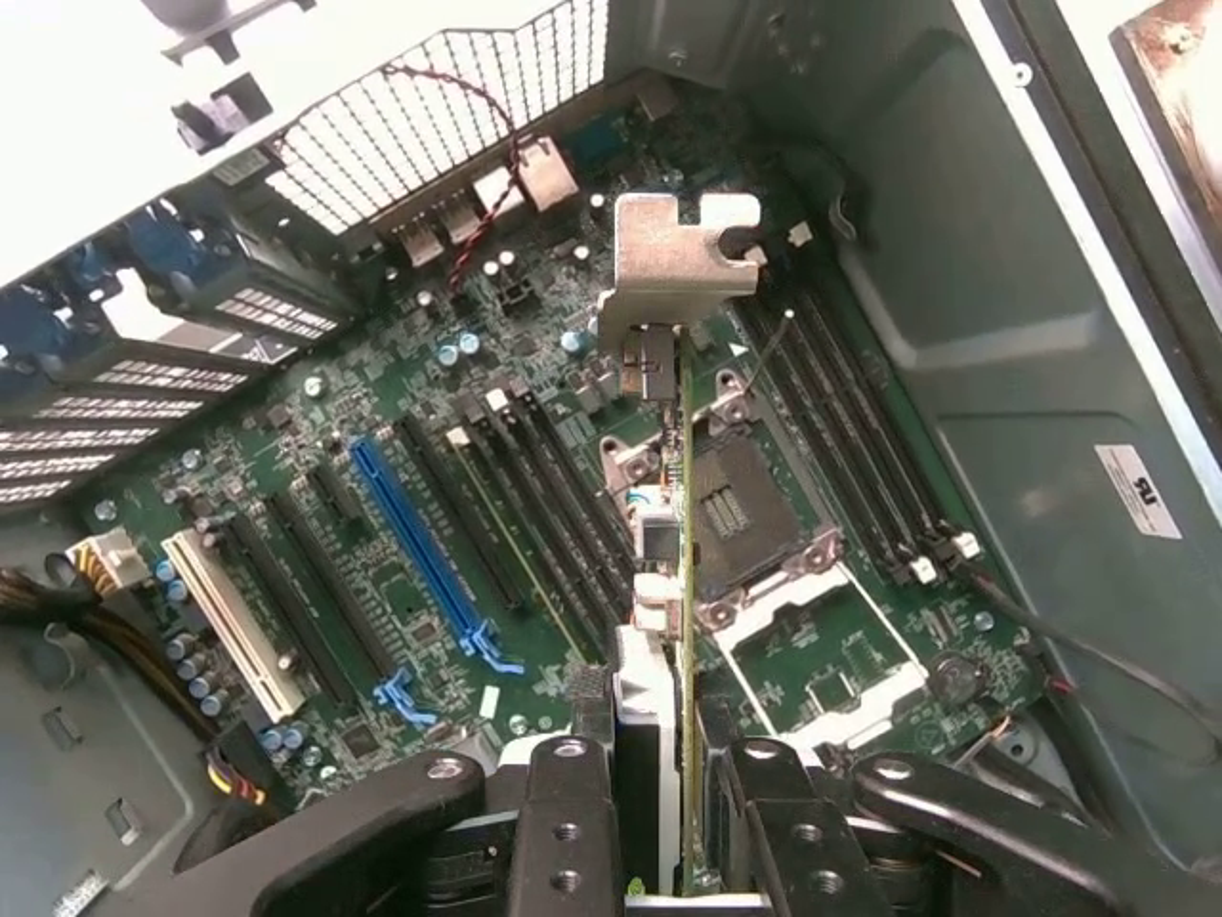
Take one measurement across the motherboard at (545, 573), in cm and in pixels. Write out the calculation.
True size ≈ 30.8 cm
Edge pixels: (262, 747), (889, 363)
Apparent size = √((889 − 262)² + (747 − 363)²) = 735 px
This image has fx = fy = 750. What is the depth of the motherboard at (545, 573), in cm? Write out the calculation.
Distance from the camera = focal length × true size / apparent size = 750 × 30.8 / 735 = 31.4 cm
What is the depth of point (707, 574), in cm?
31.5
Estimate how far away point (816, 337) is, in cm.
31.1
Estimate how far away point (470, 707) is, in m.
0.317
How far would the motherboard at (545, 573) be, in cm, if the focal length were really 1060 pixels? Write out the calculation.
Distance from the camera = focal length × true size / apparent size = 1060 × 30.8 / 735 = 44.4 cm
